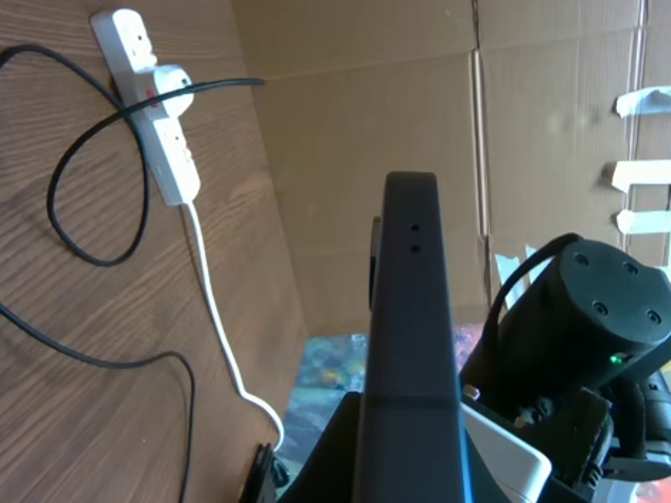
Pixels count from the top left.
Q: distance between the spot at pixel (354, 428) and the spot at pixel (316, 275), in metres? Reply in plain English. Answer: Just about 1.007m.
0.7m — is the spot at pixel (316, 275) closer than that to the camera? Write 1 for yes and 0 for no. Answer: 0
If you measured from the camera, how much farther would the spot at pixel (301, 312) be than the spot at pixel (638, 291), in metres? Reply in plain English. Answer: Depth difference is 0.895m.
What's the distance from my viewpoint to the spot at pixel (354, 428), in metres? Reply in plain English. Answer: Depth: 0.076m.
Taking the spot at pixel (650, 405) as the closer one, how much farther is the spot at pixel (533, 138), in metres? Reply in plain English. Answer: About 0.659m further away.
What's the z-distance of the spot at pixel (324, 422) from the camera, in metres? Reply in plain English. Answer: Its depth is about 1.247m.
